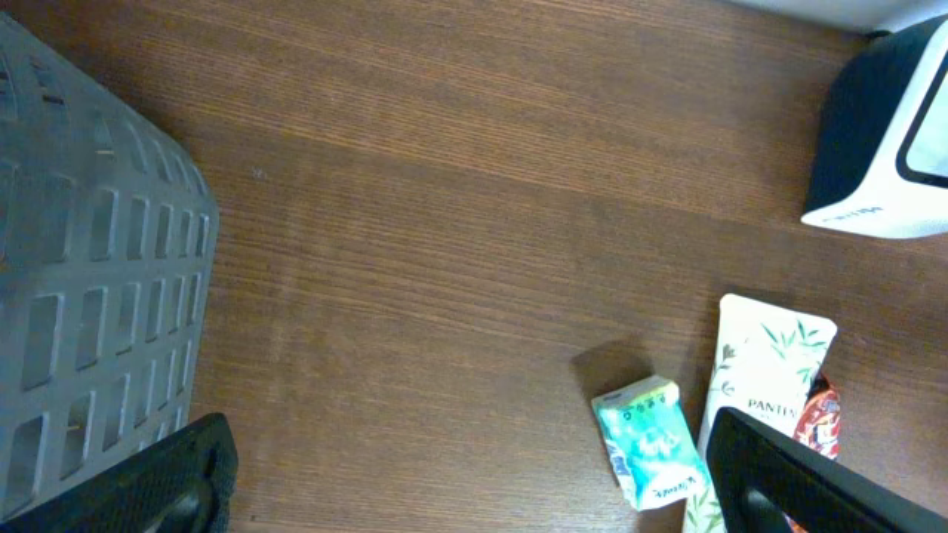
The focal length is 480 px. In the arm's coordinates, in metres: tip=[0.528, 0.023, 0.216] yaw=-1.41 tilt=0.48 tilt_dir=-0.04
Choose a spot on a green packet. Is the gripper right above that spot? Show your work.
Green packet: at (659, 468)
Going straight down, the gripper lands at: (438, 321)
Error right in the picture: about 0.137 m
Error up in the picture: about -0.089 m
Picture right, in the arm's axes = (cos(yaw), sin(yaw)) = (cos(-1.41), sin(-1.41)) = (0.160, -0.987)
Picture up, in the arm's axes = (-sin(yaw), cos(yaw)) = (0.987, 0.160)
Move = error right * picture right + error up * picture up = 0.137 * (0.160, -0.987) + (-0.089) * (0.987, 0.160) = (-0.066, -0.149) m
Goal = tip + move = (0.528, 0.023) + (-0.066, -0.149) = (0.462, -0.126) m
Length of the move = sqrt((-0.066)^2 + (-0.149)^2) = 0.163 m
Lined up (within 0.02 m)? 0.163 >= 0.02, so no
